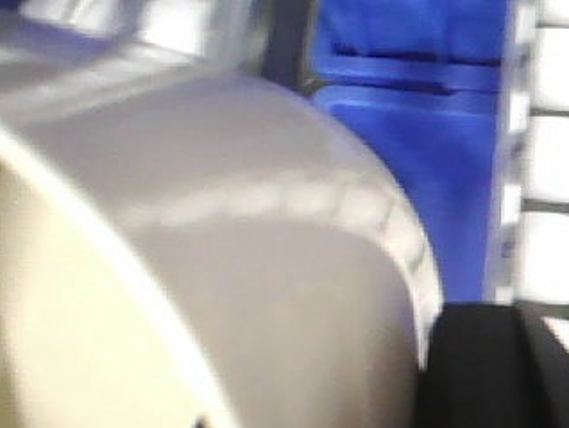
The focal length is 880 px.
Q: Depth to the point at (407, 92), please. Round it. Use a full sentence.
A: The point at (407, 92) has a depth from the camera of 71cm.
Q: Depth to the point at (297, 197), please. Round it. Use a full sentence.
A: The point at (297, 197) has a depth from the camera of 10cm.
Q: Depth to the point at (256, 95), please. Round it. Use a full sentence.
A: The point at (256, 95) has a depth from the camera of 12cm.
Q: Depth to the point at (432, 389), please. Round it. Use a full sentence.
A: The point at (432, 389) has a depth from the camera of 10cm.
Q: Depth to the point at (430, 298), please. Round it. Use a full sentence.
A: The point at (430, 298) has a depth from the camera of 13cm.
Q: Depth to the point at (176, 330), please. Round it. Use a full sentence.
A: The point at (176, 330) has a depth from the camera of 7cm.
Q: How far into the scene is the point at (129, 222), counting from the camera? Round it. Use a full sentence.
A: The camera is separated from the point at (129, 222) by 7cm.
